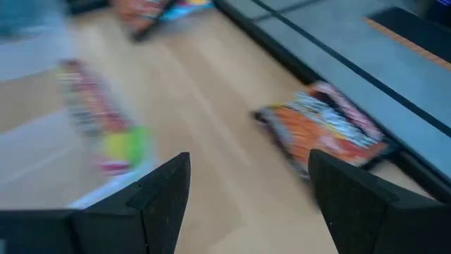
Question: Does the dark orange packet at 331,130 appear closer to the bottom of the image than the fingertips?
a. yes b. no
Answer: b. no

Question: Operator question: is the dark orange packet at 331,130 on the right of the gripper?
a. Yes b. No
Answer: a. Yes

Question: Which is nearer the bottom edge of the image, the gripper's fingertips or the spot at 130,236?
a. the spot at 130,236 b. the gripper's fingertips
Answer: a. the spot at 130,236

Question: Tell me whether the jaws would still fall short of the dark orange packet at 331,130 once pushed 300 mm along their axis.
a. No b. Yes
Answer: a. No

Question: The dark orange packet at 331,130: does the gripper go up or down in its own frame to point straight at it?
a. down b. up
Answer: a. down

